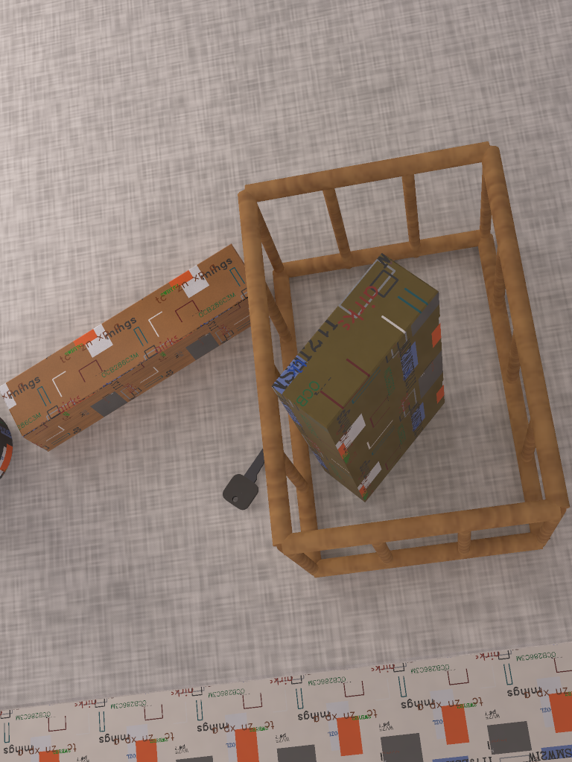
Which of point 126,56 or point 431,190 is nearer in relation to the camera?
point 431,190

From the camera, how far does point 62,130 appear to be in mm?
793

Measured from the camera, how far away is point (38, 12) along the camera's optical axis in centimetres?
83.2

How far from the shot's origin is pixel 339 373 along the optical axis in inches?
18.81

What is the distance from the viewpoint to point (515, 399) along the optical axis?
0.65m

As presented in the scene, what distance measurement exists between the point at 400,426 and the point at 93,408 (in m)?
0.22

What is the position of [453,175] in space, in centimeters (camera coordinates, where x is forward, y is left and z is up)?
(72.3, -12.4, 15.2)

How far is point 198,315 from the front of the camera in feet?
2.21

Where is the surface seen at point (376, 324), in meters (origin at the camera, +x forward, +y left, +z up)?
(0.482, -0.044, 0.028)

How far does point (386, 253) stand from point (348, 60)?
6.89 inches

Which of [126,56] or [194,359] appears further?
[126,56]

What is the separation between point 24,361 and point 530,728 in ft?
3.37

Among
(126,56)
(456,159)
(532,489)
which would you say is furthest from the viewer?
(126,56)

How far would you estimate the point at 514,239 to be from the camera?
0.56 m

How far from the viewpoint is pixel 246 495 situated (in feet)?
2.21

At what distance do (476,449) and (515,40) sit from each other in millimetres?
321

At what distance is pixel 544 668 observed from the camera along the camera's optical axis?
1450 mm

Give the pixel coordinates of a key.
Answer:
[244, 485]
